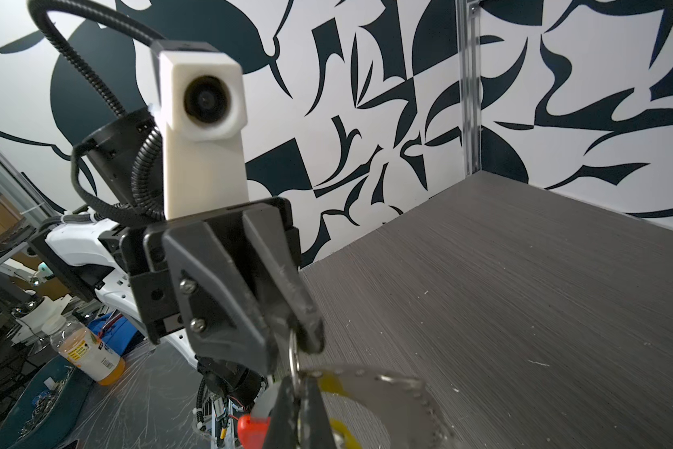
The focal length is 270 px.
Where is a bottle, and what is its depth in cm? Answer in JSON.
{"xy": [77, 344], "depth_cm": 60.8}
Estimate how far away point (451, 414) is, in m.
0.372
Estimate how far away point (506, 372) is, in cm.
38.5
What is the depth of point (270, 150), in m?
0.654
